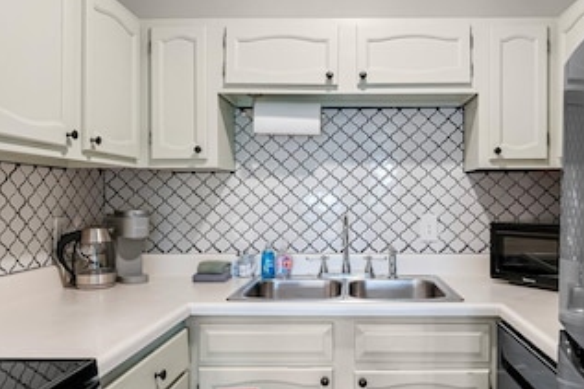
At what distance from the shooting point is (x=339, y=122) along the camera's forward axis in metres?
2.39

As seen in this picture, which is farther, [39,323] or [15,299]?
[15,299]

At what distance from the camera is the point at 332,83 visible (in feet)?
6.86

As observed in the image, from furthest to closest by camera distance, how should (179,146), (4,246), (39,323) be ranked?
(179,146)
(4,246)
(39,323)

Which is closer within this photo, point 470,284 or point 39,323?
point 39,323

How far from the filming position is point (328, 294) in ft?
7.44

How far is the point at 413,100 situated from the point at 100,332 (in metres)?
1.59

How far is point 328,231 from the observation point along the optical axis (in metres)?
2.38

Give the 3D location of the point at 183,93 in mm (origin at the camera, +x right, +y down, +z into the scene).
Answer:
(-468, -453, 2200)

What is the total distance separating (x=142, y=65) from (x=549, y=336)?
1918mm

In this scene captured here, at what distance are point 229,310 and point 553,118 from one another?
156 centimetres

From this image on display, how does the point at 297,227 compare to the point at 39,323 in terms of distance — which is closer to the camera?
the point at 39,323

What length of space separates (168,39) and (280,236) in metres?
1.05

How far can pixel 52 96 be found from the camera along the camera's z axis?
1.60 m

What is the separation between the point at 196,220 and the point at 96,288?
1.81ft

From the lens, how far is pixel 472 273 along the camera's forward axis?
89.6 inches

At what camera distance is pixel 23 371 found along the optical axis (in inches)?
44.1

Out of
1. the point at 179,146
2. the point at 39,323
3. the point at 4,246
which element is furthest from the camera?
the point at 179,146

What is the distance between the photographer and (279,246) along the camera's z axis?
241 centimetres

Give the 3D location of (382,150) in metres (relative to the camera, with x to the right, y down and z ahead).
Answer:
(0.47, -0.22, 2.36)

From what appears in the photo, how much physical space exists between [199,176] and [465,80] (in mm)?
1362

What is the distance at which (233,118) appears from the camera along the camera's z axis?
2.44 metres

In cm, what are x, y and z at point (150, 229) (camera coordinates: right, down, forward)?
(-69, 17, 249)
